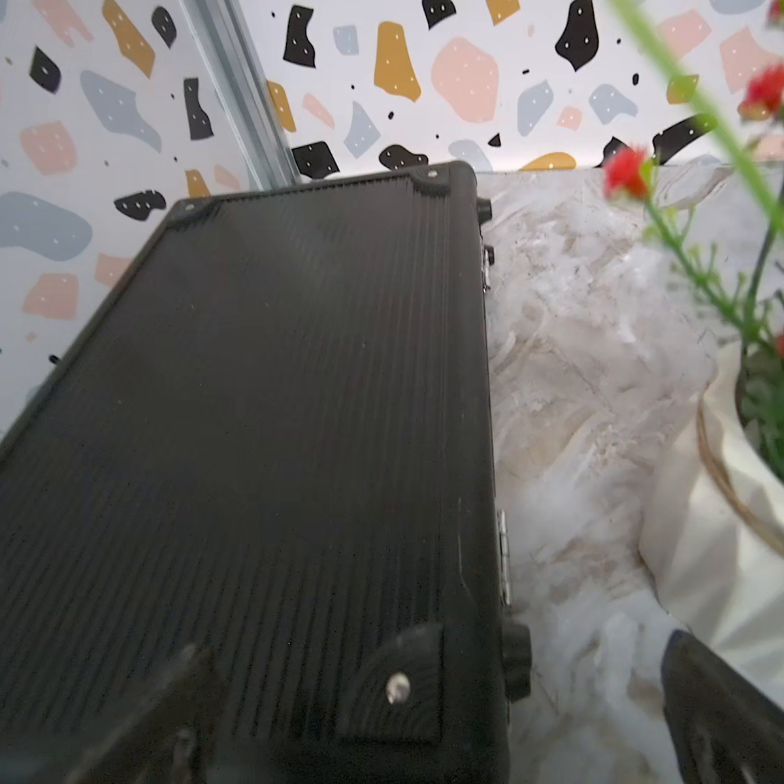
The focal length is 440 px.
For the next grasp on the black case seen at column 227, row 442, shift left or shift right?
From what I can see, left.

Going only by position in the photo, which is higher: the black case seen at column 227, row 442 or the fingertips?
The black case seen at column 227, row 442 is higher in the photo.

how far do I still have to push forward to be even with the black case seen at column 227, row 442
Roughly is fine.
8 centimeters in the pointing direction.

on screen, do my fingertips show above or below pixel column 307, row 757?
The fingertips appear above pixel column 307, row 757 in the photo.

